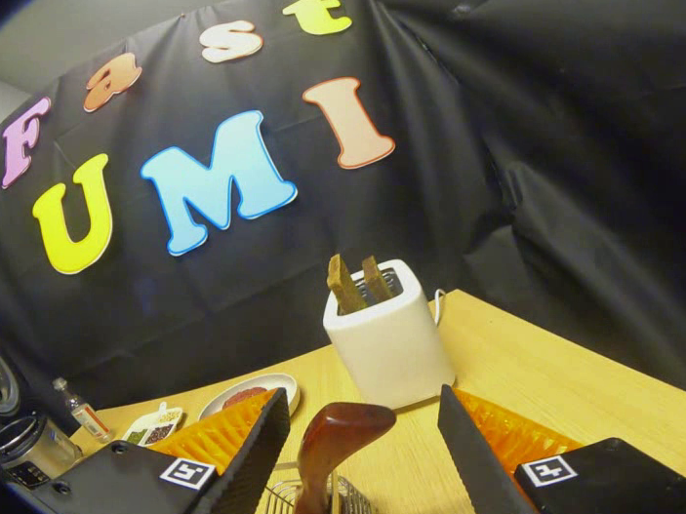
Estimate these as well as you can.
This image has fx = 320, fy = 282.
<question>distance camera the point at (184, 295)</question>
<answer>Approx. 69.0 cm</answer>
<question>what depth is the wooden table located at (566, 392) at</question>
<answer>Approx. 23.7 cm</answer>
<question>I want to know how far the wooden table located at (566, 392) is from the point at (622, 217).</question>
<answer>Approx. 47.7 cm</answer>
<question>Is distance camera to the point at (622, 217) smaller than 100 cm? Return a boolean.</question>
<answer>True</answer>
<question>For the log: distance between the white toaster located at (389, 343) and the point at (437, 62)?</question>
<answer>Approx. 92.2 cm</answer>
